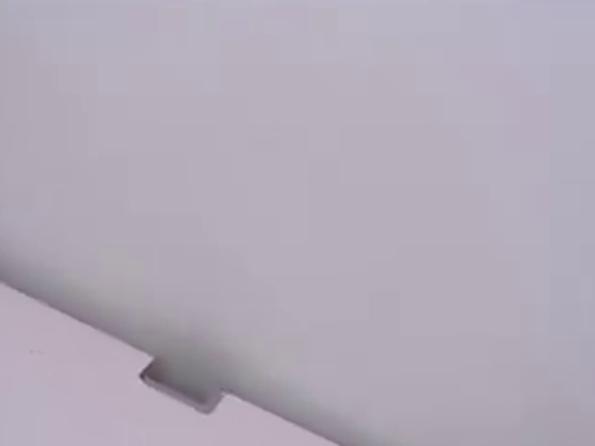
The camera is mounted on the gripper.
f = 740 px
Operator: i need the depth for the spot at pixel (322,286)
Report lengths in meters. Number only.
Robot: 0.55
Operator: I need to know which of the pale wall near (402,102) and the spot at pixel (379,396) is farther from the camera.
Robot: spot at pixel (379,396)
Operator: If I'm looking through this camera, how far away is the spot at pixel (371,2) in meters? Number only.
Robot: 0.46
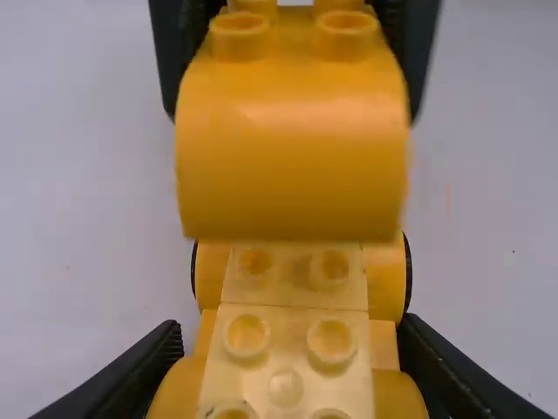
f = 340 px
Operator: i need the depth for the spot at pixel (372,117)
Report lengths in meters. Number only.
Robot: 0.05
Operator: I need to know which of the slightly blurred curved yellow block near (292,167) and the spot at pixel (89,217) is farther from the camera.
Robot: spot at pixel (89,217)
Operator: If I'm looking through this camera, how far away is the spot at pixel (34,366) in meters? Number only.
Robot: 0.10
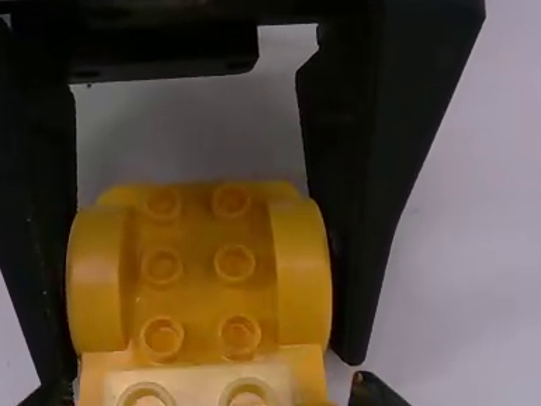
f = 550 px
Operator: i need the depth for the spot at pixel (0,246)
Report lengths in meters. Number only.
Robot: 0.10
Operator: I need to know which of the spot at pixel (274,45) and the spot at pixel (302,315) is farther from the camera.
Robot: spot at pixel (274,45)
Operator: If I'm looking through this camera, how far away is the spot at pixel (40,288) in meters? Number only.
Robot: 0.10
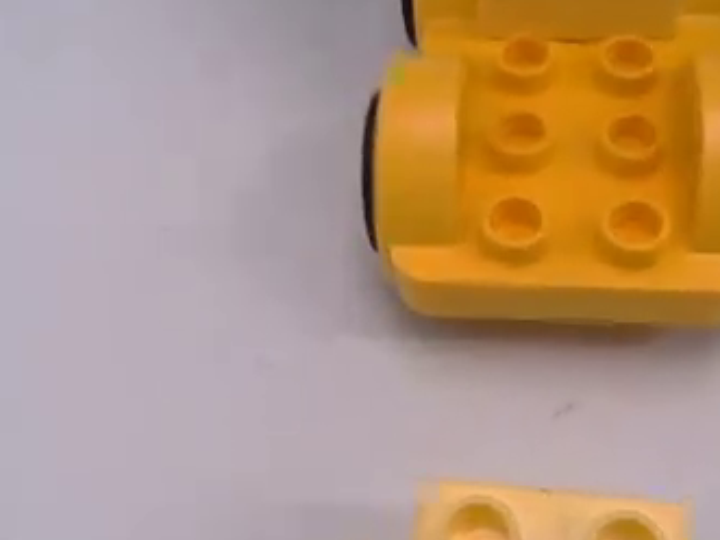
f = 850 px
Operator: i need the depth for the spot at pixel (331,410)
Report lengths in meters. Number only.
Robot: 0.13
Operator: I need to know which of the spot at pixel (42,358) and the spot at pixel (562,197) is farther from the camera.
Robot: spot at pixel (42,358)
Operator: If I'm looking through this camera, how far away is the spot at pixel (653,366) in meters? Number only.
Robot: 0.13
